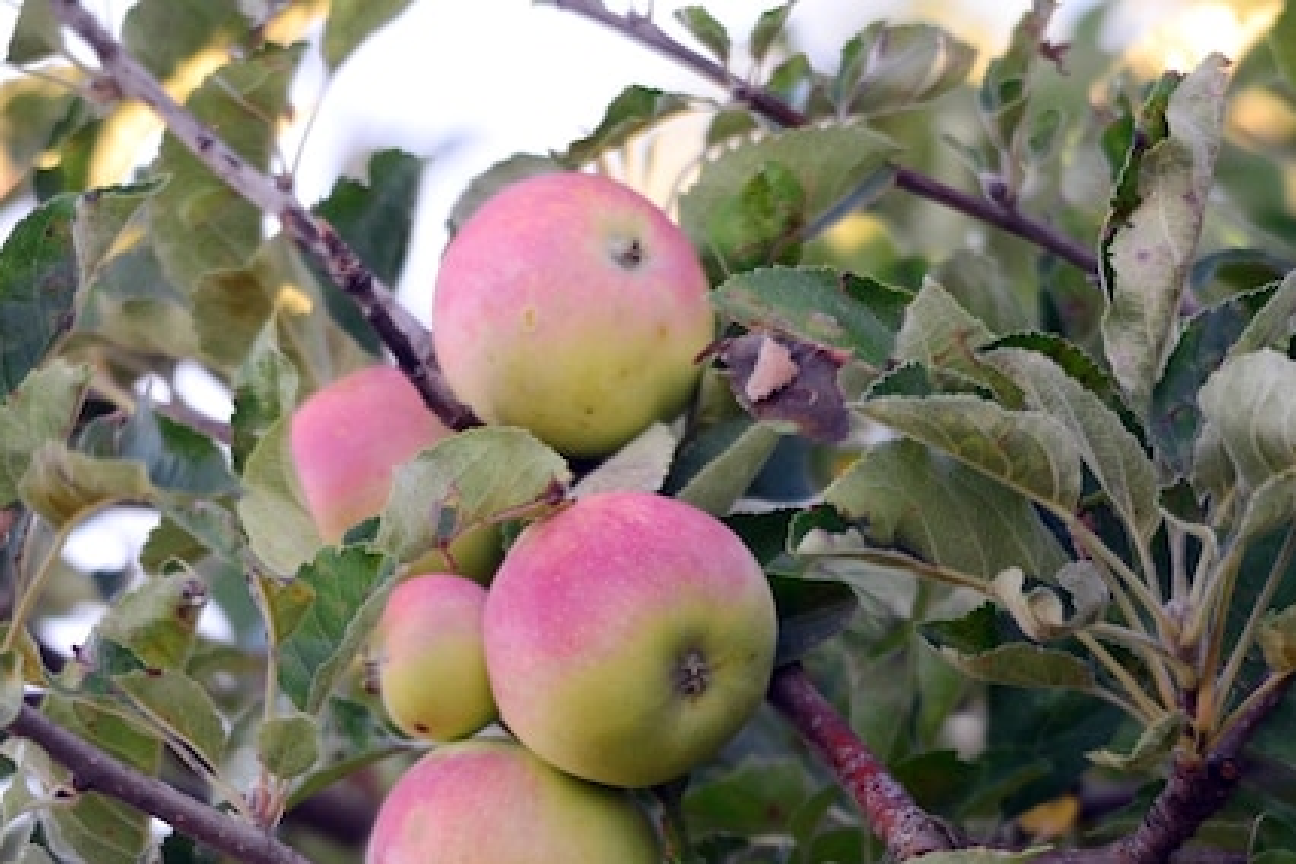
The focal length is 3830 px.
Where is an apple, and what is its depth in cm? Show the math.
Position in the image: (628, 637)
Edges: (549, 759), (707, 515)
Apparent size = √((707 - 549)² + (759 - 515)²) = 291 px
Physical size ≈ 6.9 cm
Distance from the camera = focal length × physical size / apparent size = 3830 × 6.9 / 291 = 90.8 cm
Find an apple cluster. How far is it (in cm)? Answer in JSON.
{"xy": [558, 600], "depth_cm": 90.2}
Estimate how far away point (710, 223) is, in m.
1.000
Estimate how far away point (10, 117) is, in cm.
115.2
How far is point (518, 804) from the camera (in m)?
0.919
